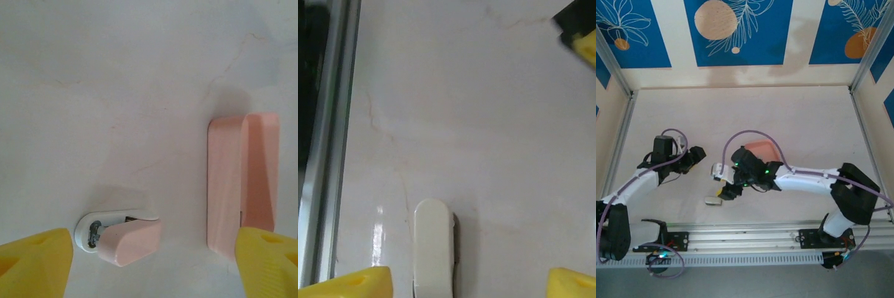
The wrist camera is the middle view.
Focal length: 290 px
| the cream block at column 434, row 251 left/right of gripper | Left |
| remaining TCP advance to the cream block at column 434, row 251 | 69 mm |
